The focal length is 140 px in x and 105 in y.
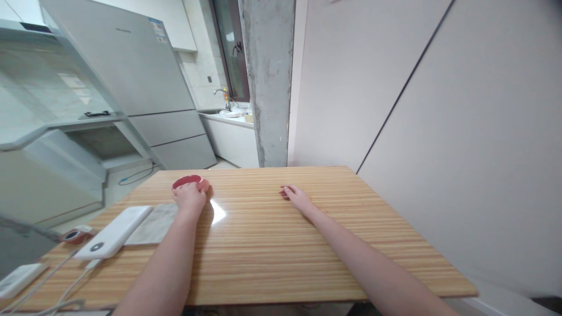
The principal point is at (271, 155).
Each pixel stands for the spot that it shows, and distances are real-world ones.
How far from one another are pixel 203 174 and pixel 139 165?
6.793ft

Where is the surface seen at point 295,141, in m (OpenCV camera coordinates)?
(0.137, -0.110, 0.780)

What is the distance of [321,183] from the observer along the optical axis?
50.9cm

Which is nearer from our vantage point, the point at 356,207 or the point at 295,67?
the point at 356,207

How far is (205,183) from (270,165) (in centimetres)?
54.9

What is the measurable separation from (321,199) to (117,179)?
2569 mm

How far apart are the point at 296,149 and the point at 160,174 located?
696 mm

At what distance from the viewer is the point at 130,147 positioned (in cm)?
305.4

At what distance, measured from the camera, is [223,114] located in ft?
4.12

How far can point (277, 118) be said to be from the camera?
687mm

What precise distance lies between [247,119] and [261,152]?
0.37 m

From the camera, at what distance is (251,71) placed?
2.087 ft

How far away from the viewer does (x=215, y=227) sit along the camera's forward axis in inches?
14.57

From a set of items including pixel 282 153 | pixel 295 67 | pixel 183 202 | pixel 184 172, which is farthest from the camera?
pixel 282 153

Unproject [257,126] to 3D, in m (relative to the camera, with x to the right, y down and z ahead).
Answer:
(-0.088, -0.237, 0.830)

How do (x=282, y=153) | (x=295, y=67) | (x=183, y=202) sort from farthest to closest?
(x=282, y=153) > (x=295, y=67) > (x=183, y=202)

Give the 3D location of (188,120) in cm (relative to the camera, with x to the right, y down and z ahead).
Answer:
(-81.8, -46.3, 132.1)

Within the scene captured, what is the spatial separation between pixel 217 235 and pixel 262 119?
0.69 m

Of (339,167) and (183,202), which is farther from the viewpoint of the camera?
(339,167)

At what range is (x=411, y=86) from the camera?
386mm

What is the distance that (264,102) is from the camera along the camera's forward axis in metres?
0.69

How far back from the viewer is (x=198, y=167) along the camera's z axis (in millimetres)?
1623

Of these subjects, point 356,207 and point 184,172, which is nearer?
point 356,207
